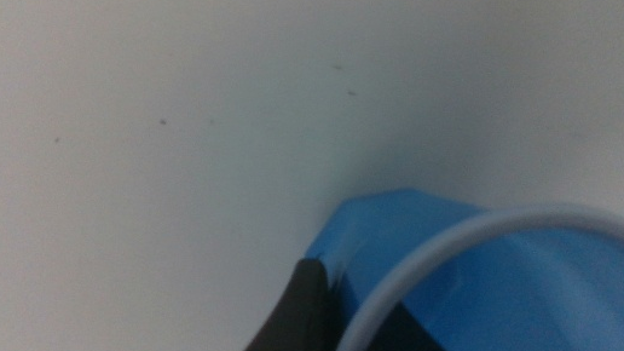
> What is the distance between the camera and the surface at (x=90, y=337) (millimetres)? Format: JSON
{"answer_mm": 177}
> Checking: how far is the surface at (x=491, y=311) from my camera right now (millimetres)? Format: JSON
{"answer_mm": 173}
> Distance of the surface at (x=598, y=225) from the lens (millimetres)? Format: JSON
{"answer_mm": 176}
> How far is it from the surface at (x=598, y=225) over to the surface at (x=185, y=216) (millimetres)? Format: JSON
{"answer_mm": 132}
> Report the depth value at the surface at (x=516, y=212). (Unit: millimetres) Format: JSON
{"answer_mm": 174}
> Report the depth value at the surface at (x=261, y=254). (Unit: millimetres) Format: JSON
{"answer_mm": 174}
> depth of the surface at (x=462, y=23)
(Unit: millimetres) Format: JSON
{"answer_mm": 168}
> Is distance camera to the surface at (x=185, y=216) smaller than 90 mm? Format: JSON
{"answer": false}
